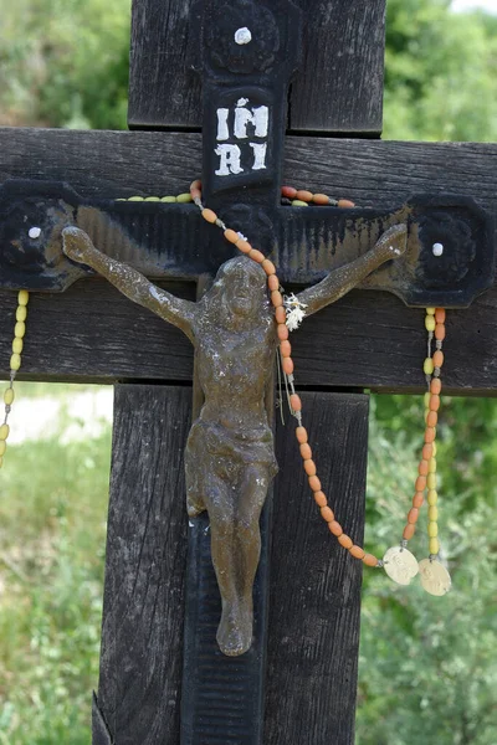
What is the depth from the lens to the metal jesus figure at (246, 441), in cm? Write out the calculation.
Edges: (235, 256), (232, 655)
Actual size across the line of sight ≈ 22.8 cm
Apparent size = √((235 - 232)² + (655 - 256)²) = 399 px
Focal length ≈ 1960 px
Depth = focal length × actual size / apparent size = 1960 × 22.8 / 399 = 112.0 cm
